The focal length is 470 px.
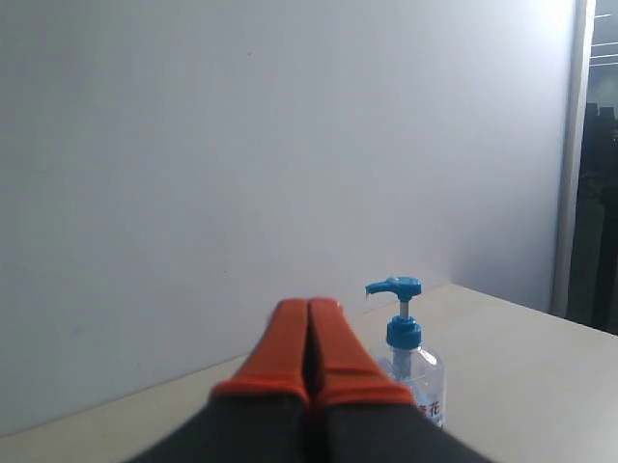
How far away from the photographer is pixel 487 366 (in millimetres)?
806

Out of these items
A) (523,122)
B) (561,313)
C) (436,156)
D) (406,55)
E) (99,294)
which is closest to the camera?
(99,294)

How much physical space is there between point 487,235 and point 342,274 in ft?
1.674

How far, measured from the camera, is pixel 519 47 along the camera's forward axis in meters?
1.239

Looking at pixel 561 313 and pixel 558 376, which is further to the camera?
pixel 561 313

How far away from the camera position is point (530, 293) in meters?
1.473

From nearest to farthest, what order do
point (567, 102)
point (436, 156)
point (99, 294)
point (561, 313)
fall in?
point (99, 294) < point (436, 156) < point (567, 102) < point (561, 313)

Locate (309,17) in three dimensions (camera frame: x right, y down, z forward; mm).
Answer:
(3, -339, 842)

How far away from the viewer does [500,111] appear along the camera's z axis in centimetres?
123.3

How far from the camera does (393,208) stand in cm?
104.9

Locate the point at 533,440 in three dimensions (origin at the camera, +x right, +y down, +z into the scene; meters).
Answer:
(0.291, 0.297, 0.619)

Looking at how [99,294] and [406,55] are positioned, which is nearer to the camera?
[99,294]

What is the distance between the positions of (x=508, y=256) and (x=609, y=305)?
2.749 feet

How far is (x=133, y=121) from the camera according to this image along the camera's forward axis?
69.1 cm

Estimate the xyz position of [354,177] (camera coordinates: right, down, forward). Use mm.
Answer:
(96, -67, 966)

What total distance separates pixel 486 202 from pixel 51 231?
3.346 feet

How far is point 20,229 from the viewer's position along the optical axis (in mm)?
627

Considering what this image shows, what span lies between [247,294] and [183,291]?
122 mm

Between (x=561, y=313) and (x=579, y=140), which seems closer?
(x=579, y=140)

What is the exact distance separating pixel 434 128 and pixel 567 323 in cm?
49.2

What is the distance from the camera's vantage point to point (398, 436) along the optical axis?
0.213 feet

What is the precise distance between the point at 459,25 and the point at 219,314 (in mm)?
818

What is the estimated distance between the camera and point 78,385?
0.700 metres
